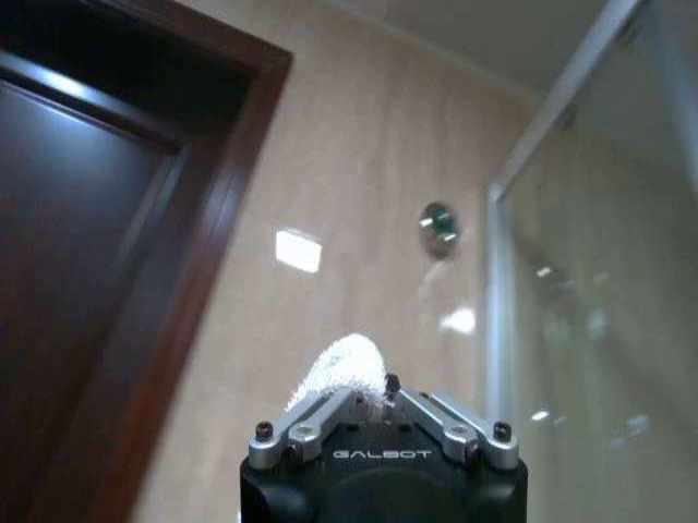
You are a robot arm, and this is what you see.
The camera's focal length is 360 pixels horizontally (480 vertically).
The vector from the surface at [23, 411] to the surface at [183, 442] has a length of 287 millimeters.
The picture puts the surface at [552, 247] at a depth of 627 millimeters.
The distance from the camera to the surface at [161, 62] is 826 millimeters.
